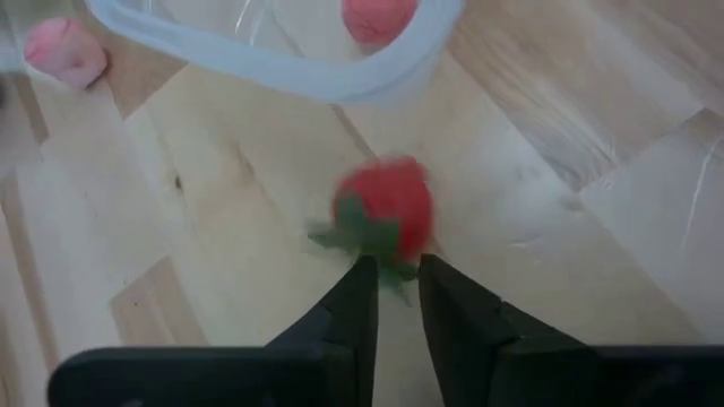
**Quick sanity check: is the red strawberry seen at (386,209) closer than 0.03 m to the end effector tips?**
yes

